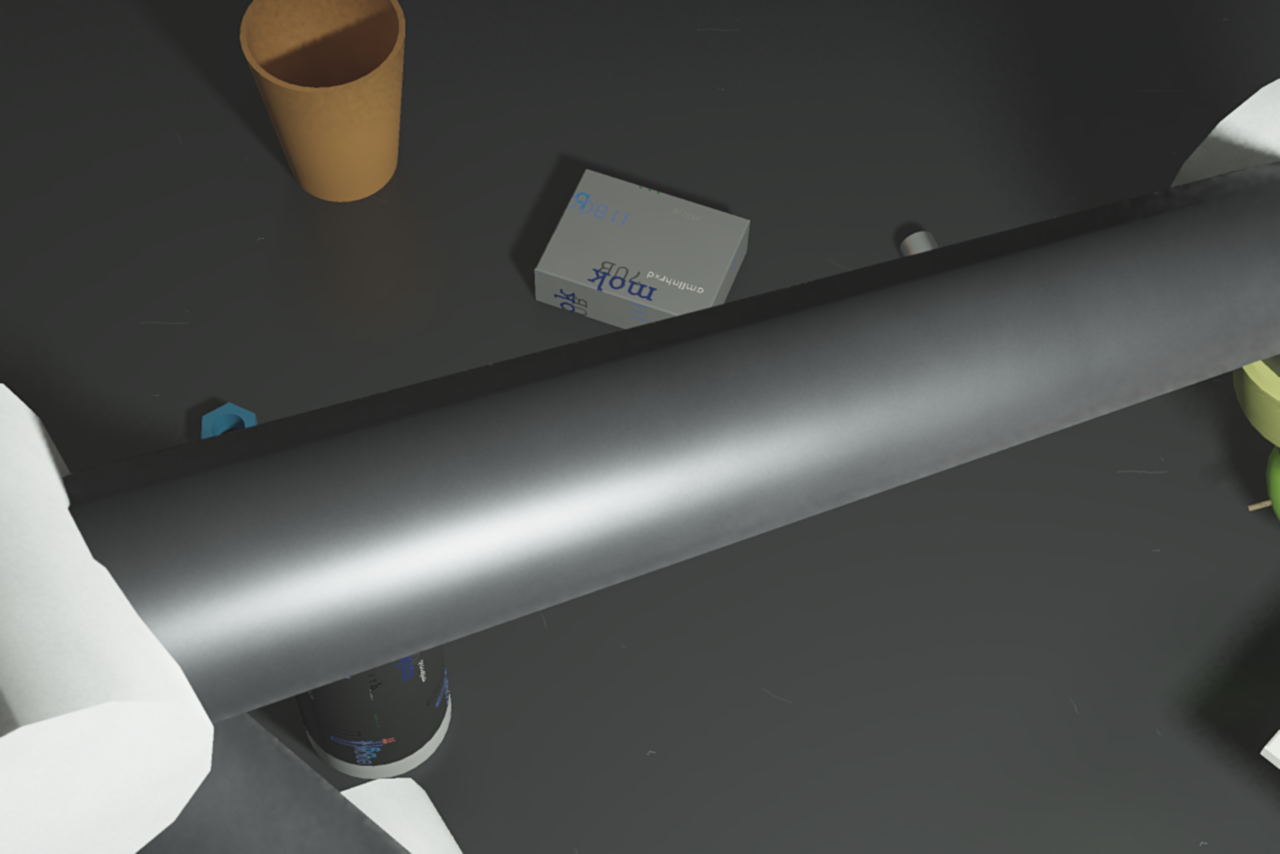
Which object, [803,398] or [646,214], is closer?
[803,398]

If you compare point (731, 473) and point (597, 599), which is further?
point (597, 599)

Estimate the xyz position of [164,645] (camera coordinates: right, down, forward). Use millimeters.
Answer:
(-94, 43, 407)

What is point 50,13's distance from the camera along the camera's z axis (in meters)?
1.166

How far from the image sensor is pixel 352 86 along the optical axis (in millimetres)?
1009

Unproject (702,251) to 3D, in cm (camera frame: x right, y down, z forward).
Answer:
(3.2, -8.9, 105.2)

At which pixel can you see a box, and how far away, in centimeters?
(638,254), 105.0 centimeters

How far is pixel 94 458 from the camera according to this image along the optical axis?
3.328 ft

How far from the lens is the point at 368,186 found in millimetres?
1094

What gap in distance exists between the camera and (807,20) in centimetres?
117.3

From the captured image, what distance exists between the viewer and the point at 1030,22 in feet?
3.857

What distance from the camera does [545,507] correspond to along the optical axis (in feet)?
1.506

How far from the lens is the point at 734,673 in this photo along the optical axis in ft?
3.149

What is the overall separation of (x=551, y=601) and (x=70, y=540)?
0.398 ft

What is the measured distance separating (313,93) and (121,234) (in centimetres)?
15.1

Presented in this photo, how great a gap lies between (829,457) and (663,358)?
0.168 ft

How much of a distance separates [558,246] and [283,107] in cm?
15.3

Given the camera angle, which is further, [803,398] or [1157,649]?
[1157,649]
